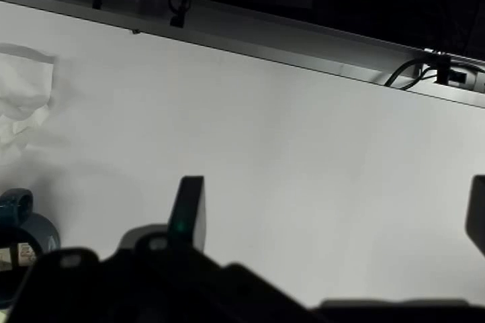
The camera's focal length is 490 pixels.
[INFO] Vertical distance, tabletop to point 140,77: 0.00 m.
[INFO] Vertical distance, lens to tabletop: 0.70 m.
